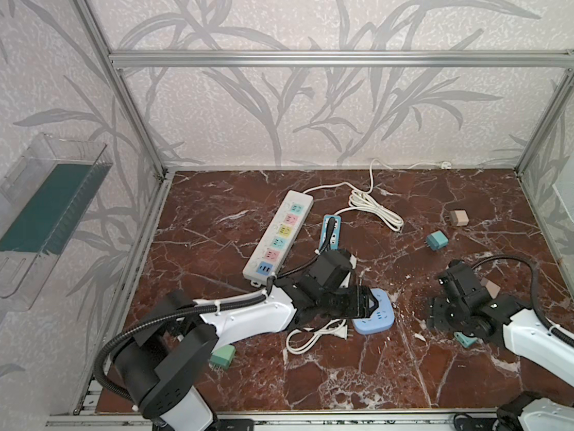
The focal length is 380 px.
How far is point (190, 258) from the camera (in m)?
1.03
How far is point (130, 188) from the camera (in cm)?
112.5
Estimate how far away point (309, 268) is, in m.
0.71
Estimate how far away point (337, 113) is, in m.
1.13
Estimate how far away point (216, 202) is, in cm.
116.8
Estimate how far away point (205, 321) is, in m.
0.48
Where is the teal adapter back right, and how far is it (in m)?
(436, 240), 1.042 m
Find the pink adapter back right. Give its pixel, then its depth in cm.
(458, 217), 109.0 cm
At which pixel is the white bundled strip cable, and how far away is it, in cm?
(361, 200), 112.3 cm
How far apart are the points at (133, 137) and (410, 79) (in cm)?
82.9
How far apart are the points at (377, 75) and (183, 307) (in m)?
0.81
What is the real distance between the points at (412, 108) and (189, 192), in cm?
73.3
